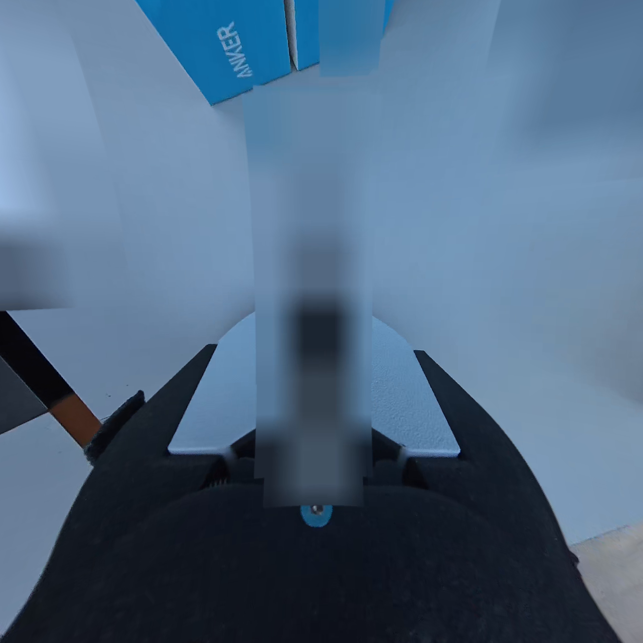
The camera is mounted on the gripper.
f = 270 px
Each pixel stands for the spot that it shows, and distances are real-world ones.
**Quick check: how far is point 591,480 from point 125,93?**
35.4cm

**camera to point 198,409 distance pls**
7.1cm

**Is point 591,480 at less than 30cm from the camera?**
yep

